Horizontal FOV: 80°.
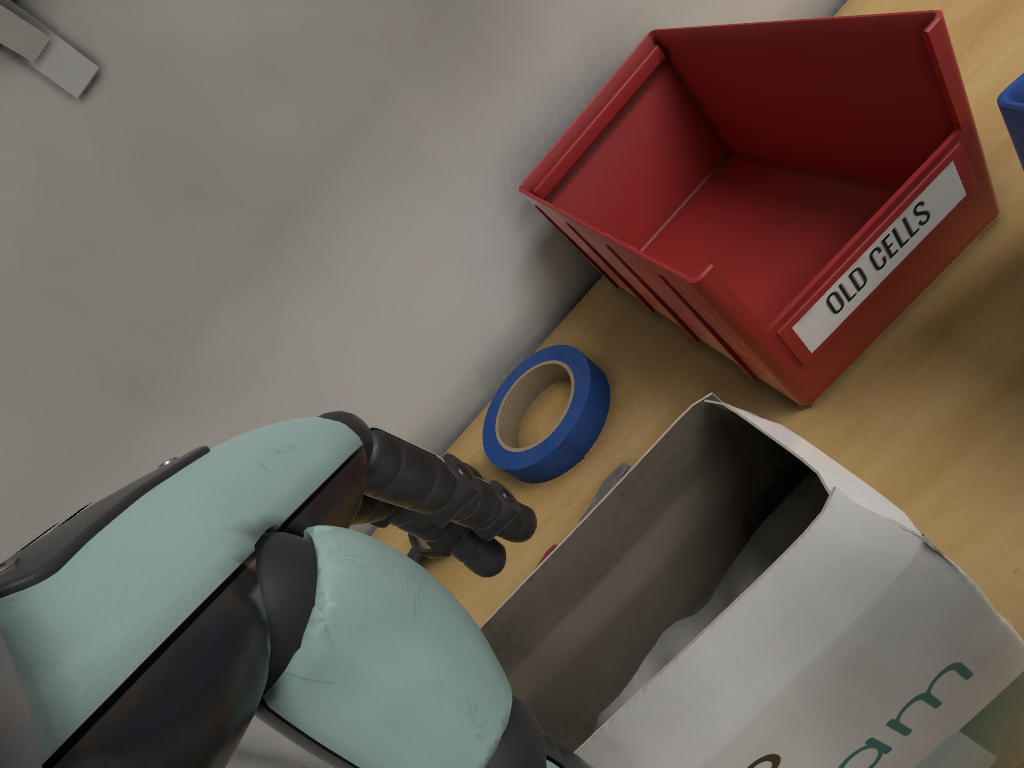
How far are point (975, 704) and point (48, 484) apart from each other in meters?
0.585

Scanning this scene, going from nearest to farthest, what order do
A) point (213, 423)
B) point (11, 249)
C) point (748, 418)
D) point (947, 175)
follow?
point (748, 418) → point (947, 175) → point (11, 249) → point (213, 423)

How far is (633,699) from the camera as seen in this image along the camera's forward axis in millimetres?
118

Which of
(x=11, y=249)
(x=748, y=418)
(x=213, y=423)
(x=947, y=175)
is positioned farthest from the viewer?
(x=213, y=423)

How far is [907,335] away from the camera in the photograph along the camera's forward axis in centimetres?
32.2

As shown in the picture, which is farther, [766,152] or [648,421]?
[766,152]

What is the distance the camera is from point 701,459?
6.34 inches

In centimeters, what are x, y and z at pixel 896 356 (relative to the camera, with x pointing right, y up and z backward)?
(20.3, 1.5, -32.0)

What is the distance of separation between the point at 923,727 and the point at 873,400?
0.192m

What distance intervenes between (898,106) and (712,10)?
0.236m

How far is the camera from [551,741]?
0.091m

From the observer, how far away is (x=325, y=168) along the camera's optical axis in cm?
44.4

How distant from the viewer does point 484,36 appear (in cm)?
43.9

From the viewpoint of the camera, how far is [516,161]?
488mm

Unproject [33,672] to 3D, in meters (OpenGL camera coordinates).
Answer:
(-0.038, -0.023, -0.048)

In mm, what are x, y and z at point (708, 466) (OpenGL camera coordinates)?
(53, -22, -165)

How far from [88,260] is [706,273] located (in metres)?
0.410

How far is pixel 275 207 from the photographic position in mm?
444

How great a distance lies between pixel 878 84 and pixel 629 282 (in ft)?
0.601

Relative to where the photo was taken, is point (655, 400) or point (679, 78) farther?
point (679, 78)

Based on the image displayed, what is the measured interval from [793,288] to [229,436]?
44.9 cm

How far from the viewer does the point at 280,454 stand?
90 mm

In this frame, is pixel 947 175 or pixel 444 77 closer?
pixel 947 175
